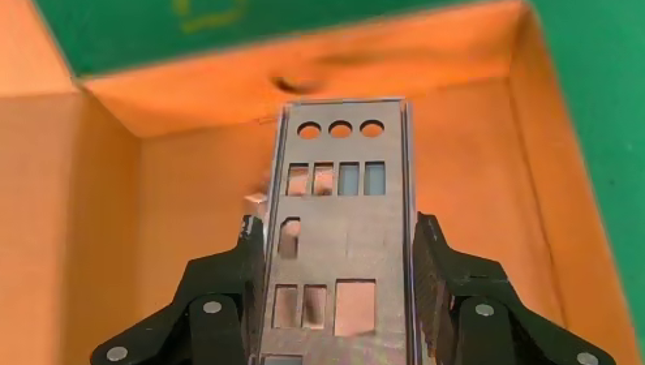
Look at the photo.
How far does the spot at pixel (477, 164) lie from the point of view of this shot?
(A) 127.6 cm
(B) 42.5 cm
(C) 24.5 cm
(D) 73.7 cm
(C)

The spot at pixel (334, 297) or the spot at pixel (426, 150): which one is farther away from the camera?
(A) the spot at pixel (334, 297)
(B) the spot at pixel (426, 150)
(B)

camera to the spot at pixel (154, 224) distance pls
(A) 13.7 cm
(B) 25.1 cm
(B)

